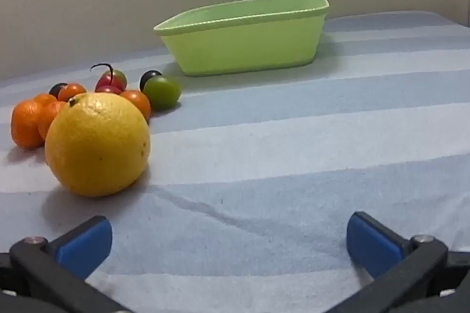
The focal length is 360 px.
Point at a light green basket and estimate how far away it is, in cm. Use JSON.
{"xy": [264, 32], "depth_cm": 29.8}
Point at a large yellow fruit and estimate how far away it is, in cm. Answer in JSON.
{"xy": [99, 143], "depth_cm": 17.5}
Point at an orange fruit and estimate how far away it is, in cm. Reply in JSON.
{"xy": [24, 119], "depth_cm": 25.4}
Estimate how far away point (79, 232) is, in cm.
10.7
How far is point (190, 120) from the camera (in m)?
0.262
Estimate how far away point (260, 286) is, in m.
0.131
